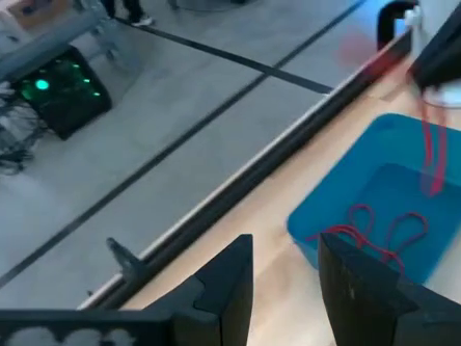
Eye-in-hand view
**How far do the fingertips need to slide left or right to match up with the bin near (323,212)?**
right by 5.8 centimetres

**Tell me how much farther the gripper must advance to line up with the bin.**
23.0 centimetres

